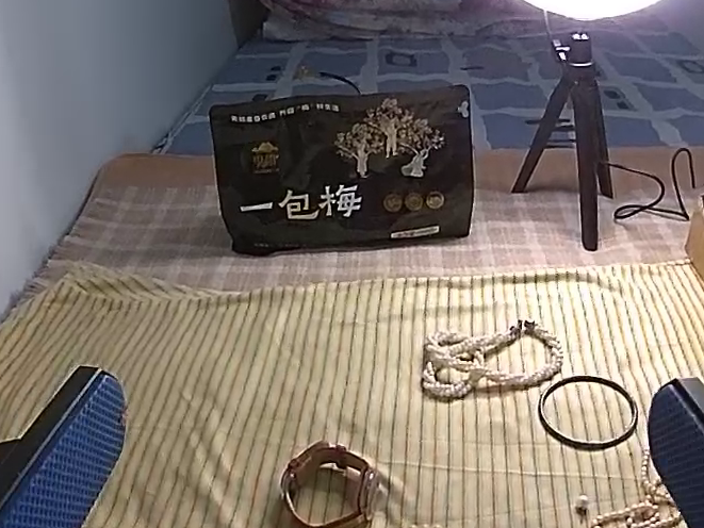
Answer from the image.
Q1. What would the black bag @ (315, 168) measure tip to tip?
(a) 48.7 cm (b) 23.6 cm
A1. (b) 23.6 cm

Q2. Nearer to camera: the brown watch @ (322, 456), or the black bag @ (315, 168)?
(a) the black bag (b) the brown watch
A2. (b) the brown watch

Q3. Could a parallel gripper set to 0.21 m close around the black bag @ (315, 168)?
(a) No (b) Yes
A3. (b) Yes

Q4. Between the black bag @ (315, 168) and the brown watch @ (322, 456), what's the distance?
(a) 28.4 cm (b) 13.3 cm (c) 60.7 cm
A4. (a) 28.4 cm

